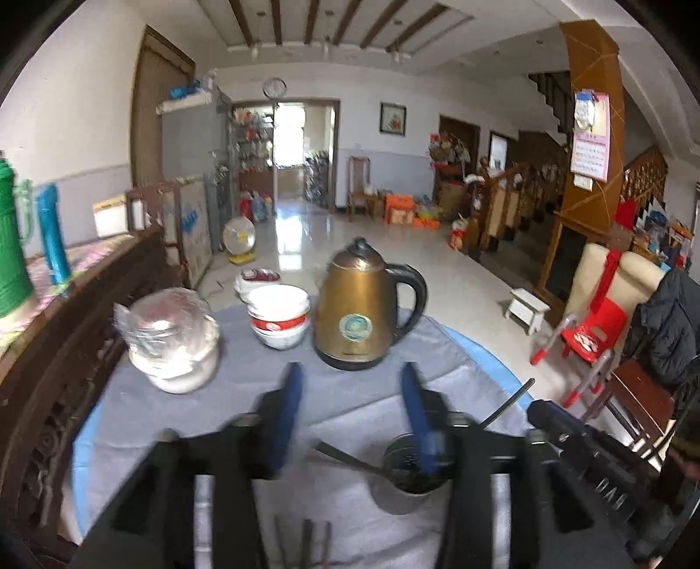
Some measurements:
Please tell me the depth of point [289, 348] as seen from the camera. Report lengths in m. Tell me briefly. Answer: The camera is separated from point [289, 348] by 0.54 metres.
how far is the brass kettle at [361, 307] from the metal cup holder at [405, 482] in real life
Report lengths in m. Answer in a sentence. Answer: The straight-line distance between the metal cup holder at [405, 482] and the brass kettle at [361, 307] is 0.29 metres.
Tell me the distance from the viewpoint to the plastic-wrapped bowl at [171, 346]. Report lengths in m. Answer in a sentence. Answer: As far as I can tell, the plastic-wrapped bowl at [171, 346] is 0.35 metres from the camera.
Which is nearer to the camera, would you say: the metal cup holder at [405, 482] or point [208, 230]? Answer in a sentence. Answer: Depth-wise, of the metal cup holder at [405, 482] and point [208, 230], the nearer is the metal cup holder at [405, 482].
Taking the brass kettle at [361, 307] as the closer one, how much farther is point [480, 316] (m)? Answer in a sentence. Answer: In this image, point [480, 316] is behind the brass kettle at [361, 307] by roughly 1.41 metres.
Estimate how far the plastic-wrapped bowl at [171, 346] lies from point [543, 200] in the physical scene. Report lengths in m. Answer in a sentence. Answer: A string stretched from point [543, 200] to the plastic-wrapped bowl at [171, 346] would measure 3.98 metres.
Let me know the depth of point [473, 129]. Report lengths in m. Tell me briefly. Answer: Along the camera's viewing axis, point [473, 129] is 4.03 metres out.
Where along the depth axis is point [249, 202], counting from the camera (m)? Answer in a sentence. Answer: From where the picture was taken, point [249, 202] is about 3.67 metres away.
